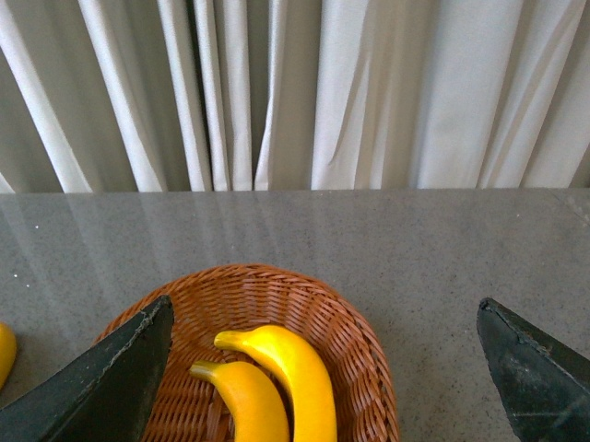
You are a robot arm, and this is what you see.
What's the left-right and up-down distance between where the gripper is pointing and the banana at column 249, row 393? Measure in centimeters.
=> left 4.3, then down 18.0
What's the camera's distance to the banana at column 249, row 393? Measure in centimeters. Digits only.
=> 27.7
hmm, the brown wicker basket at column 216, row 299... left of my hand or right?
=> left
